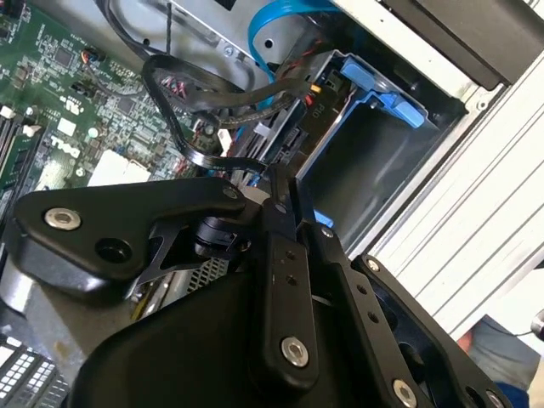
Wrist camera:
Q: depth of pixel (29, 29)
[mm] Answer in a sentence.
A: It's roughly 272mm from the lens.
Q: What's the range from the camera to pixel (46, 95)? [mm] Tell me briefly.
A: About 289mm from the camera.
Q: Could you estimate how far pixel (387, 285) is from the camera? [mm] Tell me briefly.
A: Close to 111mm.
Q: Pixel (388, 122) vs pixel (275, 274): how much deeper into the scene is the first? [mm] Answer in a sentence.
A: Pixel (388, 122) sits 146mm further back.
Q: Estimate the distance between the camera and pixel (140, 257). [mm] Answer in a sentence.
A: The camera is 73mm from pixel (140, 257).
